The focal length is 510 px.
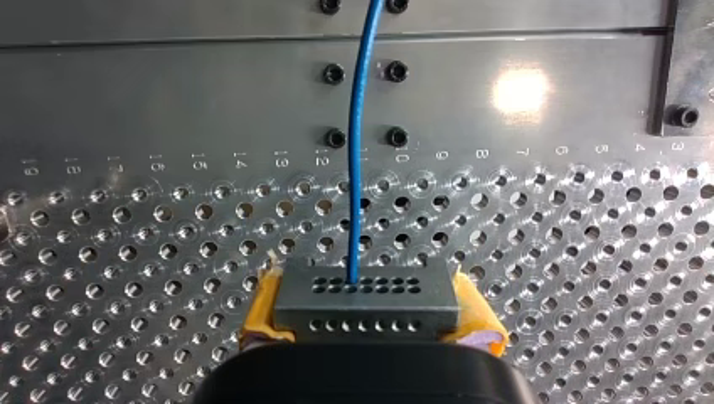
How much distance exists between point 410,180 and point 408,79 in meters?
0.049

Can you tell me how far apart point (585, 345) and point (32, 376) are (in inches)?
11.99

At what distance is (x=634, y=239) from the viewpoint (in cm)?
27.2

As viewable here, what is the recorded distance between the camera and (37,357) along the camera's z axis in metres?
0.272

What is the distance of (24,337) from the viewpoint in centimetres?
26.8

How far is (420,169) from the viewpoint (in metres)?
0.255

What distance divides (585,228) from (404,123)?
111mm

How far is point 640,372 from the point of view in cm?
29.4

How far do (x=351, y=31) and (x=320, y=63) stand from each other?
0.020 m

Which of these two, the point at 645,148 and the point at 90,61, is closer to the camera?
the point at 90,61

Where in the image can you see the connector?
[366, 298]

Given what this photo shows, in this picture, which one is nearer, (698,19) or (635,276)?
(698,19)

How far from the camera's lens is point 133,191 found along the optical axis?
0.250 m

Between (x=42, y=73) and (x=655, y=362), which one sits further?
(x=655, y=362)

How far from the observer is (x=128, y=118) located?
24.0 centimetres

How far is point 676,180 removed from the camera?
264mm

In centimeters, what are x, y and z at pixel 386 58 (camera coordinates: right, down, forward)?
(1.3, -7.4, 23.9)

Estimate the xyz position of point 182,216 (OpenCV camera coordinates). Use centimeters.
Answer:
(-8.9, 0.0, 25.5)
